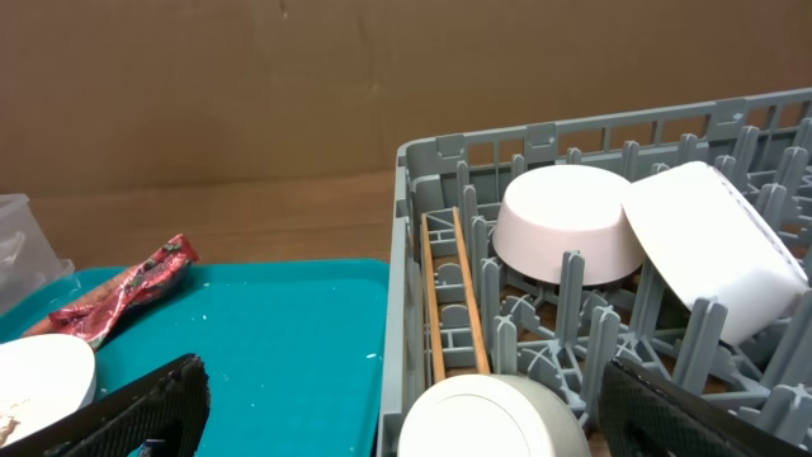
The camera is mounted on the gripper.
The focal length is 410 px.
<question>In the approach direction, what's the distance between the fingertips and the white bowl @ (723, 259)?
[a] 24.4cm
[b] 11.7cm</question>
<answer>[b]</answer>
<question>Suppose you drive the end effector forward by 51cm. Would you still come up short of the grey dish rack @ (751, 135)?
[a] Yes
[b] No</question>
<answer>[b]</answer>
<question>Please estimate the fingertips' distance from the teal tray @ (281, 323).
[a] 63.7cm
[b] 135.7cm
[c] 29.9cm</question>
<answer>[c]</answer>
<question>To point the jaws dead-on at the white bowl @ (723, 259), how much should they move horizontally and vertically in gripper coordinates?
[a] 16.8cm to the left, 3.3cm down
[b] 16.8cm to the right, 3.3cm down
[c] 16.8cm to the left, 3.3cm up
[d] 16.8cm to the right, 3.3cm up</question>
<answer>[b]</answer>
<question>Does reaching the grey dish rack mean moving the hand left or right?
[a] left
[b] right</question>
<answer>[b]</answer>
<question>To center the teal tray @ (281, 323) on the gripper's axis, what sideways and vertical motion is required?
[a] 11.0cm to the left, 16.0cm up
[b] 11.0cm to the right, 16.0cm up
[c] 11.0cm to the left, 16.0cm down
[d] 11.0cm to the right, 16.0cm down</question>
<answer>[c]</answer>
